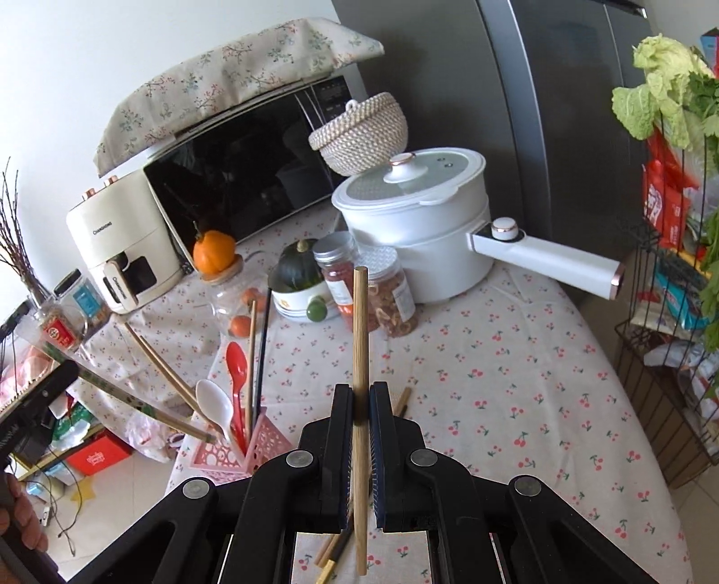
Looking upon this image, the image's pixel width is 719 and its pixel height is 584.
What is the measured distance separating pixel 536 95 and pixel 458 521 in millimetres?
607

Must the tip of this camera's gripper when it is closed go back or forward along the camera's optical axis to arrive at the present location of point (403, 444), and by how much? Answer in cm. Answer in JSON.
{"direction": "back", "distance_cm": 4.1}

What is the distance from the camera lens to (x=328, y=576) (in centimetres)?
24.0

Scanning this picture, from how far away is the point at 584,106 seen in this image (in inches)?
19.06

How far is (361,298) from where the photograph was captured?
5.37 inches

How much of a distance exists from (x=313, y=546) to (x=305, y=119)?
71.3cm

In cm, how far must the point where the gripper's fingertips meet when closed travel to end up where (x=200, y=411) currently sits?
26.4

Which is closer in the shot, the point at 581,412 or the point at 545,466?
the point at 545,466

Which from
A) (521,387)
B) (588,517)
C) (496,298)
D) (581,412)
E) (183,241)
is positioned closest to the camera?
(588,517)

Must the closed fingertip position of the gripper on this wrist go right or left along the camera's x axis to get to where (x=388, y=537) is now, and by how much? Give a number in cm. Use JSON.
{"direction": "right", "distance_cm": 2.6}

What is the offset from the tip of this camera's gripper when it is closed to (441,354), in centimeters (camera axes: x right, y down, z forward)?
(10.5, 3.3, 30.1)

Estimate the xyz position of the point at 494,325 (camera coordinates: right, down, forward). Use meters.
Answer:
(0.184, 0.031, 0.436)

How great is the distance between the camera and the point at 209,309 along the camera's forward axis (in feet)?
2.403

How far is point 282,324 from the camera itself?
1.960 ft

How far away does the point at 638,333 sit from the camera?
1.323 ft

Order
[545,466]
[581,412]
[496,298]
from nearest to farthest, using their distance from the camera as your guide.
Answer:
[545,466], [581,412], [496,298]

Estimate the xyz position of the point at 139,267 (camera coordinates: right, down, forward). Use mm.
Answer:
(-503, -79, 630)

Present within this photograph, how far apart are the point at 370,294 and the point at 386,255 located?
56 millimetres

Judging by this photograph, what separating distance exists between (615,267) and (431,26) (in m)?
0.594

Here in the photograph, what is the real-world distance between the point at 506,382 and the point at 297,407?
0.897 feet

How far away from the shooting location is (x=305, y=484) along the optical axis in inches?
2.90

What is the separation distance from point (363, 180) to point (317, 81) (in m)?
0.280

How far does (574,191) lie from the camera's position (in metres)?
0.562

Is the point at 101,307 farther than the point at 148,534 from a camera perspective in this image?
Yes

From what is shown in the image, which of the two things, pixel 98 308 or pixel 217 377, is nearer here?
pixel 217 377

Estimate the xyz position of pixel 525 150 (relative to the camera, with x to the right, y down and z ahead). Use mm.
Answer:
(308, -283, 522)

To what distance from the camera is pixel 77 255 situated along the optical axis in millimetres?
646
